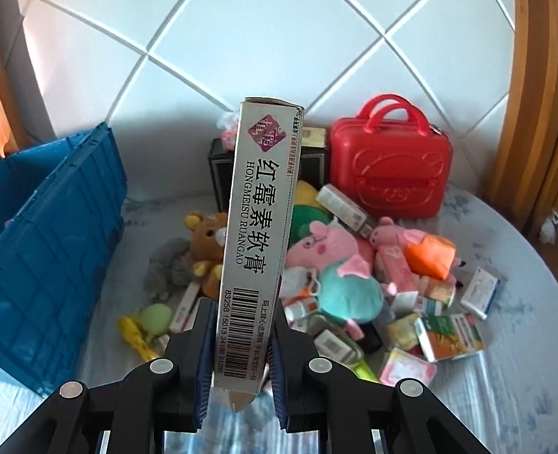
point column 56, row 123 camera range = 659 mm.
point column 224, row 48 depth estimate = 616 mm.
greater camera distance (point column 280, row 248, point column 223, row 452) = Point column 223, row 452.
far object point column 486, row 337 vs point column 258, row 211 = Point column 486, row 337.
